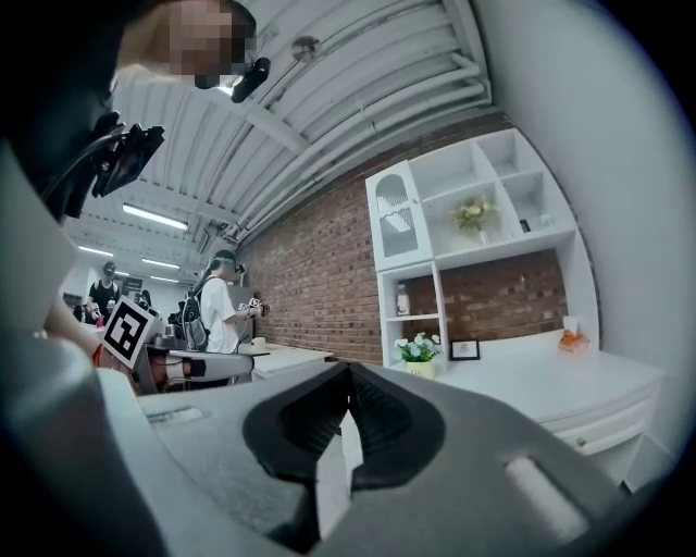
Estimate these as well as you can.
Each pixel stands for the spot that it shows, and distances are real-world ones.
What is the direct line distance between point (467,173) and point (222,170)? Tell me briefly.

I'd say 2.73 m.

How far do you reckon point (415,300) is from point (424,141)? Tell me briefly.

1.41 m

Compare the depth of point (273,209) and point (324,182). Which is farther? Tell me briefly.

point (273,209)

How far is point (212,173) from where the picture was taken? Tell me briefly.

1.65 m, roughly.

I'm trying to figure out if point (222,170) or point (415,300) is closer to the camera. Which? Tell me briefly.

Point (415,300), it seems.

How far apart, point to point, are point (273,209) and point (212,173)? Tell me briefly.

1.06 m or so.

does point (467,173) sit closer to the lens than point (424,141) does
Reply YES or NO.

YES

